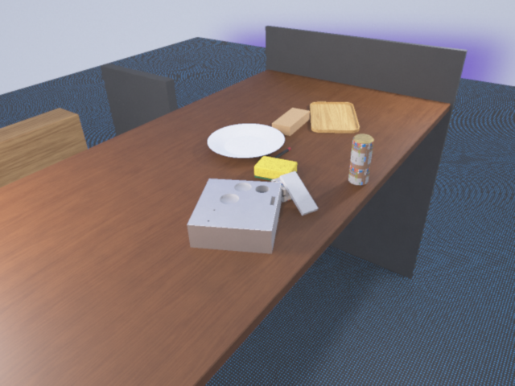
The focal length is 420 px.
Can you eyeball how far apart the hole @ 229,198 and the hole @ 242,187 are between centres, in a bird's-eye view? 6 cm
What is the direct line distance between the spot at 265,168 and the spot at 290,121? 33 cm
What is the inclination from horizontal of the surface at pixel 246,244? 90 deg
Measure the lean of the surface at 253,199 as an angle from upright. 90 deg
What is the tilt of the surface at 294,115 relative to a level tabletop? 0 deg
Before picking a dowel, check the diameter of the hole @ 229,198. 5 cm
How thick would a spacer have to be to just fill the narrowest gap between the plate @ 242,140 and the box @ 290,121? 1 cm
